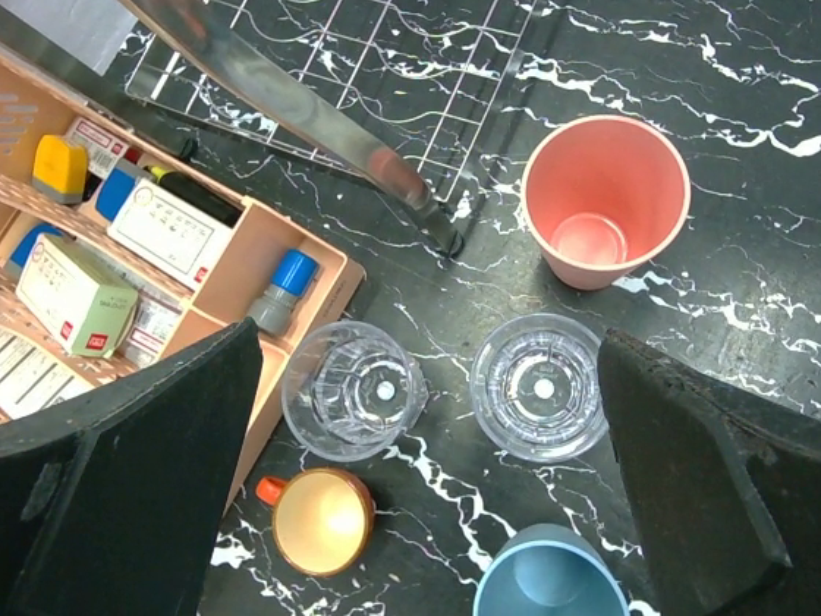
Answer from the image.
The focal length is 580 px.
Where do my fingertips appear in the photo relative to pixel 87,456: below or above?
Above
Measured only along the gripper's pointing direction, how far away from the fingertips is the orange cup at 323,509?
1.5 inches
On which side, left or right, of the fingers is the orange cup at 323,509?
Left
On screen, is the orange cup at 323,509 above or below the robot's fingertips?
Below
